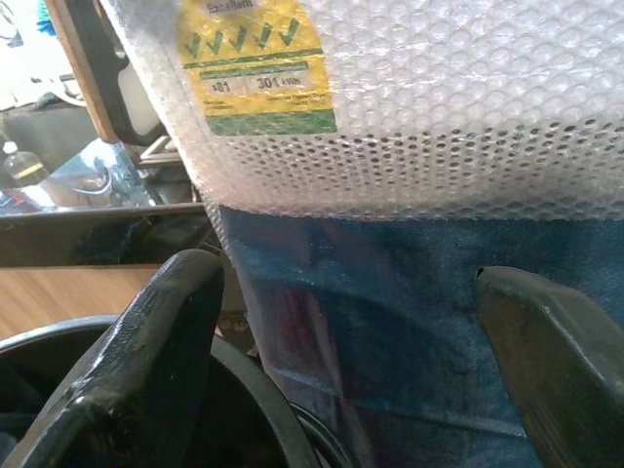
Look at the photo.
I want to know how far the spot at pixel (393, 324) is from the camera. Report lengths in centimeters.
The spot at pixel (393, 324) sits about 31.4 centimeters away.

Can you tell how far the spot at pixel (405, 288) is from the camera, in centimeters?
That's 29.0 centimeters.

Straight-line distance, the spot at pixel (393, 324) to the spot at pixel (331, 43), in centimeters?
Around 21.4 centimeters, point to point.

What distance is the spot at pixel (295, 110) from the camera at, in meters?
Close to 0.213 meters.

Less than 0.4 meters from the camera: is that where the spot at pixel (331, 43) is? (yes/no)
yes

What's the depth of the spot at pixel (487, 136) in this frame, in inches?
Approximately 7.8 inches.

